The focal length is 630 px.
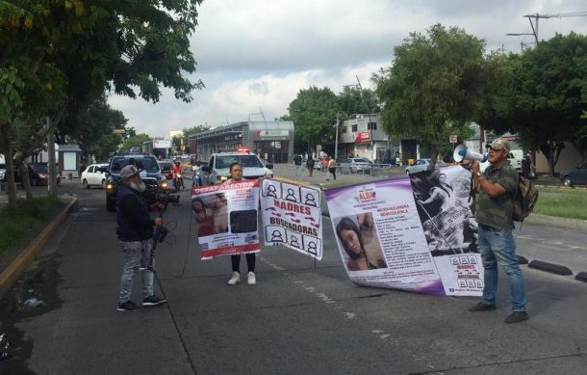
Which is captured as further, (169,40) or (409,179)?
(169,40)

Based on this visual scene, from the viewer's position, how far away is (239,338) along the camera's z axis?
6105mm

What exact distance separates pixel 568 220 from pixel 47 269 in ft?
37.9

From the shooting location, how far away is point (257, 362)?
538 centimetres

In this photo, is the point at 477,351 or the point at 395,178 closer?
the point at 477,351

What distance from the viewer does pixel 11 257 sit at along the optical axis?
10.5 m

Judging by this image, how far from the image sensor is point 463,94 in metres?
33.6

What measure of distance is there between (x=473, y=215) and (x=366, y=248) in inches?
56.9

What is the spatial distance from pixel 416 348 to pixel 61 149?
181 feet

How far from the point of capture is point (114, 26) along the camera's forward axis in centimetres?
1264

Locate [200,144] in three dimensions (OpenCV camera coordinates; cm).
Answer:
(-710, -331, 4781)

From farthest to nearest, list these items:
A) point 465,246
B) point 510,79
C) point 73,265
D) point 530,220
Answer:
point 510,79 → point 530,220 → point 73,265 → point 465,246

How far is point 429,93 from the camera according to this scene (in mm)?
32719

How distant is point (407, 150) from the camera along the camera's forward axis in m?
75.4

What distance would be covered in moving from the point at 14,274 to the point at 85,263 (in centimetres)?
153

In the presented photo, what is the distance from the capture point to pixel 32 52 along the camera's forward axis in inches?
417

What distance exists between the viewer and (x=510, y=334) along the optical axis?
6.07 metres

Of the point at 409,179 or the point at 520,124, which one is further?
the point at 520,124

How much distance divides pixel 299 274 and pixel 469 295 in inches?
115

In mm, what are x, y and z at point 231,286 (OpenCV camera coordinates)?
(-849, 1355, 8555)

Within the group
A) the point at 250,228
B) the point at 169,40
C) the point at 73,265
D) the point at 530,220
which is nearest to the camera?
the point at 250,228

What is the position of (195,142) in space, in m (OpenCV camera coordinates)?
(-7.94, -3.68, 50.84)

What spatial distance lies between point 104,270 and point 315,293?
158 inches
